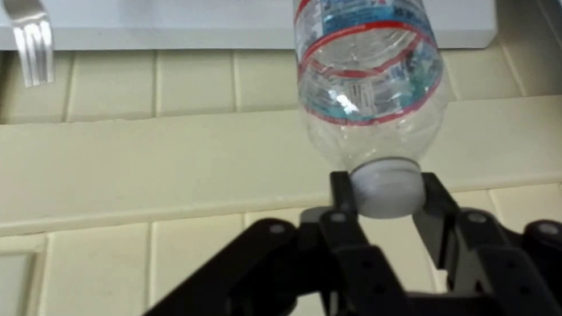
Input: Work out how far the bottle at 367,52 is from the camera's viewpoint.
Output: 16.5 centimetres.
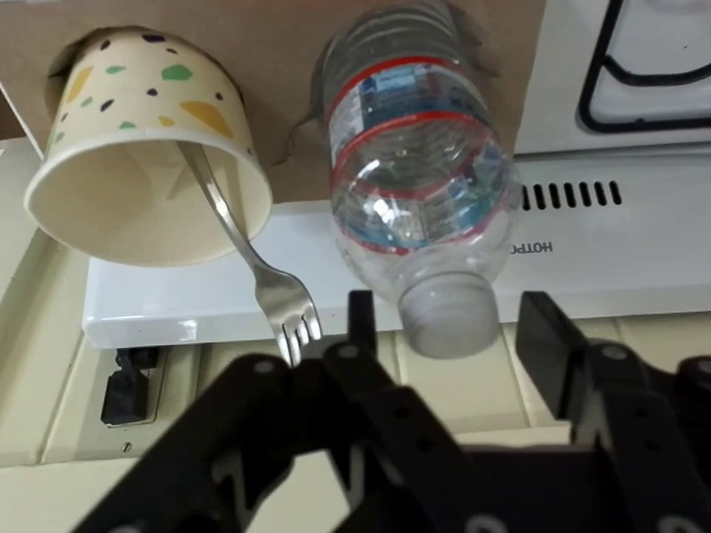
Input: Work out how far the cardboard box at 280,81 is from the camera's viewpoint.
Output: 22.8 centimetres.
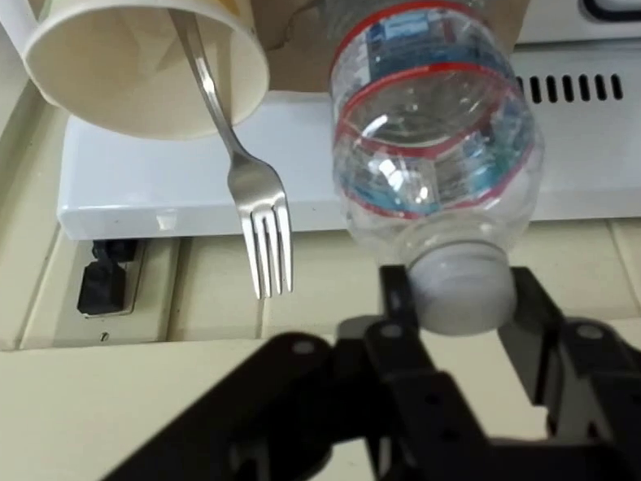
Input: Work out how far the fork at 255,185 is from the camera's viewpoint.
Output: 26.5 centimetres.
